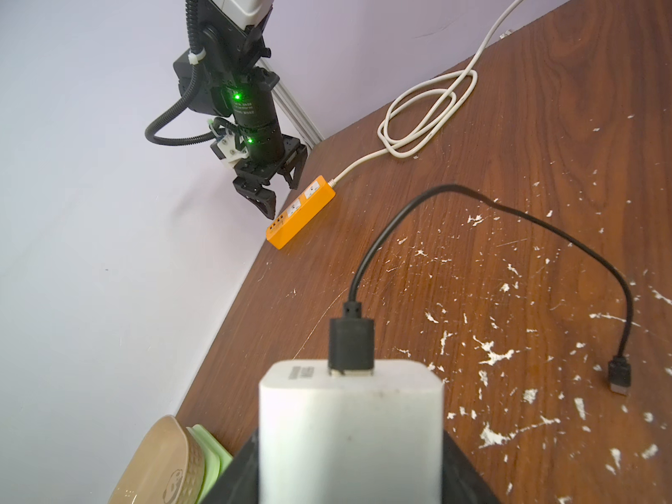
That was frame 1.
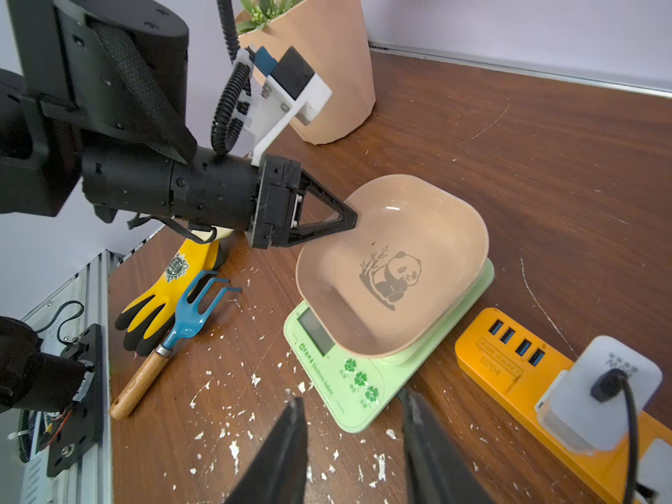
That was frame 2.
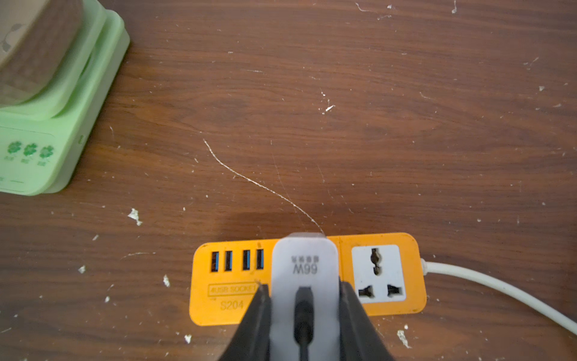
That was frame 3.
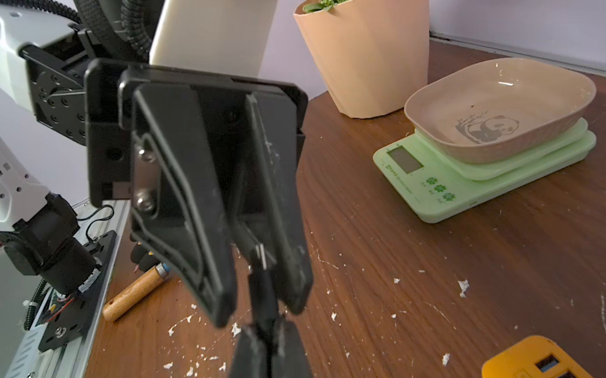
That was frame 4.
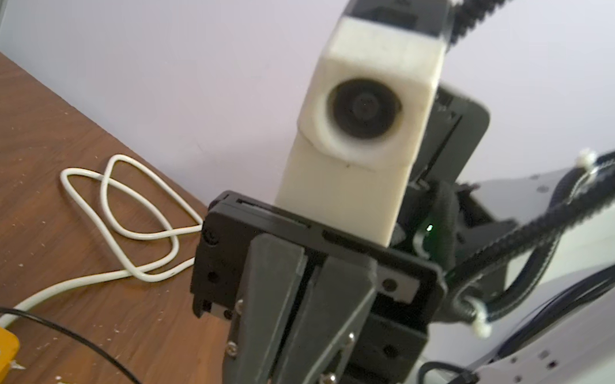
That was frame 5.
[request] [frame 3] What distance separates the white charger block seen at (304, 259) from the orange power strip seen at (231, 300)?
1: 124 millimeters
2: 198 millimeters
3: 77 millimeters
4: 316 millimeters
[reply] 3
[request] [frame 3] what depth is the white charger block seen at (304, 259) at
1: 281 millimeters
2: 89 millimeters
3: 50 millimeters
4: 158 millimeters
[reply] 2
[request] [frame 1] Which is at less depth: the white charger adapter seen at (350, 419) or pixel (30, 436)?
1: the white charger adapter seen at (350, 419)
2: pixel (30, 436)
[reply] 1
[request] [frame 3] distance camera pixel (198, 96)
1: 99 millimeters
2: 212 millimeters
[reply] 2
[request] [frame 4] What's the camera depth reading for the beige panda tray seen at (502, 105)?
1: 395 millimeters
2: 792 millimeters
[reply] 1
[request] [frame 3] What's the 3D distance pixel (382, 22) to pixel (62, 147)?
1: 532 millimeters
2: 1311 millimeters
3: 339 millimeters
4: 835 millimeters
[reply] 3
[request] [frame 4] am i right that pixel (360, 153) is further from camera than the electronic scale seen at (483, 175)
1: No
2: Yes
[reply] 2
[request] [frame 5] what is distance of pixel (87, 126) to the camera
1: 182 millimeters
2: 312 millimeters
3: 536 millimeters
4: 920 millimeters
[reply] 3
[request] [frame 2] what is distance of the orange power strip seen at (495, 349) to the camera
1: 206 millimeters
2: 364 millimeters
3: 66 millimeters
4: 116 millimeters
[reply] 1
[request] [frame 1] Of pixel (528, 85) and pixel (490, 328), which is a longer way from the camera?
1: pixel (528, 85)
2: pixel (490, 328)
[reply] 1
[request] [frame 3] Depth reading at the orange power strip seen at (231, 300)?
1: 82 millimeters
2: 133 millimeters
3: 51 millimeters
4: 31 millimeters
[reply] 2
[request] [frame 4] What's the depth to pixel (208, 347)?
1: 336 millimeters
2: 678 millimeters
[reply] 1
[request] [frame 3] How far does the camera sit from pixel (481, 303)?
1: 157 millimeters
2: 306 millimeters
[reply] 1
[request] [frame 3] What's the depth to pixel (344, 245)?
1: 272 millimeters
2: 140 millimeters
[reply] 2
